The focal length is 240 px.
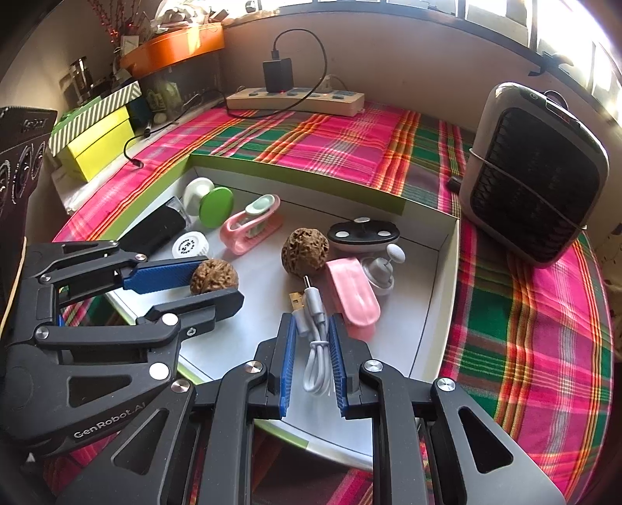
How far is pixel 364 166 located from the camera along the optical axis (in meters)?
0.227

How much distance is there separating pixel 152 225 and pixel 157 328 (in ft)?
0.357

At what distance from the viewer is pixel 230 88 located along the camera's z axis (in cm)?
46.7

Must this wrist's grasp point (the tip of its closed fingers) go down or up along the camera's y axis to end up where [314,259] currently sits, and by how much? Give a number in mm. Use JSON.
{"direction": "up", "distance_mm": 37}

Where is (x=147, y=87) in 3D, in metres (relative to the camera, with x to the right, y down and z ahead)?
(-0.385, -0.413, 0.357)

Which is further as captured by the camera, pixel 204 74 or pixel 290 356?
pixel 204 74

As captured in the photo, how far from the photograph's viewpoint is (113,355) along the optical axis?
6.3cm

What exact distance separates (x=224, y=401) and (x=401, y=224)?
0.146m

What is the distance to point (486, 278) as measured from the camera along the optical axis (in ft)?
0.471

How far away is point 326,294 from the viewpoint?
13.9 cm

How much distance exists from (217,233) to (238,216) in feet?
0.102

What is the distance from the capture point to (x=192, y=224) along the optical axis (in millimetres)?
185

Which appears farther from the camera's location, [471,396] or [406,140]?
[406,140]

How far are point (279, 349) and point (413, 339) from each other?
0.079 m

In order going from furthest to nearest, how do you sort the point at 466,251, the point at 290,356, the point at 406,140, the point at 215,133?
1. the point at 215,133
2. the point at 406,140
3. the point at 466,251
4. the point at 290,356

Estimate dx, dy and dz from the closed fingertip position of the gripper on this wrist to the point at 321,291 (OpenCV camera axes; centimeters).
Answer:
(0.6, -1.8, 1.2)

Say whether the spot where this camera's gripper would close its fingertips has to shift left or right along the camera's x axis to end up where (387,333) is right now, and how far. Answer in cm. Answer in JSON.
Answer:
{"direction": "right", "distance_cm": 4.3}

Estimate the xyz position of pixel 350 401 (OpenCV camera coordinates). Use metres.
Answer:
(0.013, 0.045, 0.066)

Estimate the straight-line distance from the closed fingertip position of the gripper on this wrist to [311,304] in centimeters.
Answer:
1.6

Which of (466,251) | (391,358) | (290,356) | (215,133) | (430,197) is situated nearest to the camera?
(290,356)

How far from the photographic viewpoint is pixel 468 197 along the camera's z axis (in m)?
0.158

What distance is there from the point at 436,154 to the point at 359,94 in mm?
182

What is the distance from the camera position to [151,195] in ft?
0.576

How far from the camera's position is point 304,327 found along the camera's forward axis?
12.0 centimetres

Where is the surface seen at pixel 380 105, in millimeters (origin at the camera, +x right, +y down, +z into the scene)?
(131, -287, 362)

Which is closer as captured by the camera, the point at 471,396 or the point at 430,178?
the point at 471,396

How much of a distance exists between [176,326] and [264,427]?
0.178 ft
